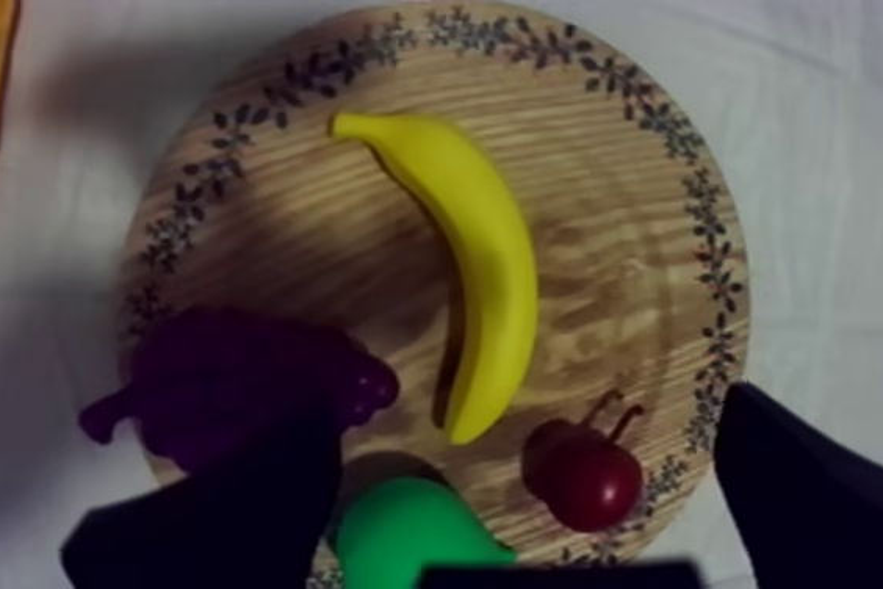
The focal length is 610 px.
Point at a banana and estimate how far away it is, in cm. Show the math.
Position in the image: (431, 155)
Edge pixels: (404, 115), (512, 396)
Size in the image = √((512 − 404)² + (396 − 115)²) = 301 px
Actual size ≈ 12.9 cm
Depth = focal length × actual size ÷ size in the image = 610 × 12.9 ÷ 301 = 26.1 cm
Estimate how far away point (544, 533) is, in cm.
31.5
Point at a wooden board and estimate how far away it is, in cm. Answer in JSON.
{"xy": [277, 232], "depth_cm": 25.2}
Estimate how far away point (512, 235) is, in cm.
25.1
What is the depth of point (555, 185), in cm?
29.0
